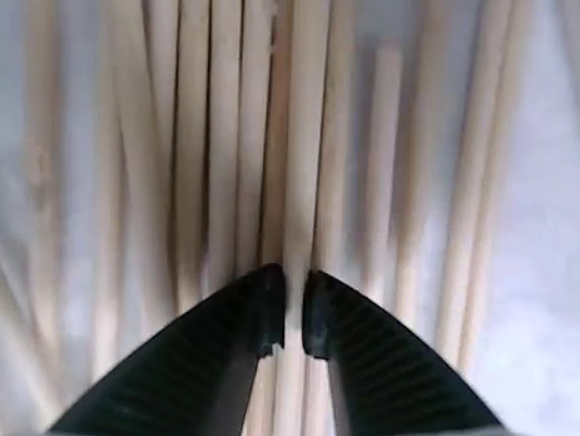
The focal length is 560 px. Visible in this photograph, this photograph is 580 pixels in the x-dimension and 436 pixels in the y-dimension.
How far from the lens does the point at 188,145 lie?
0.402ft

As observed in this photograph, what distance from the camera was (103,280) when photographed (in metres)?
0.132

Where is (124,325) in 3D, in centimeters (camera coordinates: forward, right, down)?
(13.8, -3.9, 2.5)

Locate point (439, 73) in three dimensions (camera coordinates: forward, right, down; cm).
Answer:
(12.3, 3.3, -3.2)

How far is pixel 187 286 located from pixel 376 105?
2.40 inches

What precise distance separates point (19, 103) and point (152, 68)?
29mm

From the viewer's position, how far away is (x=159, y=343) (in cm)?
10.4

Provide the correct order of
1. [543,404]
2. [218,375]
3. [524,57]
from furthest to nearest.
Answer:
[543,404] → [524,57] → [218,375]

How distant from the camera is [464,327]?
147mm

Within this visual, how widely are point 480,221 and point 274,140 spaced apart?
0.179 feet

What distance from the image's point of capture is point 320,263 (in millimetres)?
135

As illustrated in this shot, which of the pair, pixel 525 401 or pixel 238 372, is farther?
pixel 525 401

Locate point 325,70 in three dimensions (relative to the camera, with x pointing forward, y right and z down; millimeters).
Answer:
(119, 7, -31)

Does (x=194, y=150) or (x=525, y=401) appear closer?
(x=194, y=150)

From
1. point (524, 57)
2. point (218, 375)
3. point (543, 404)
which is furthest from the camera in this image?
point (543, 404)

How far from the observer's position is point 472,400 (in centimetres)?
8.7

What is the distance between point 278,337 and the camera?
5.17 inches

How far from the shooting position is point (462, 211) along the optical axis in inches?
5.30

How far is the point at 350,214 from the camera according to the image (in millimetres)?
134

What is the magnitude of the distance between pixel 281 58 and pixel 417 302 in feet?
0.231

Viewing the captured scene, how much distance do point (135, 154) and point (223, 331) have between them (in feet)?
0.139

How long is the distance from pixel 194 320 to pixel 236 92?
0.047 m
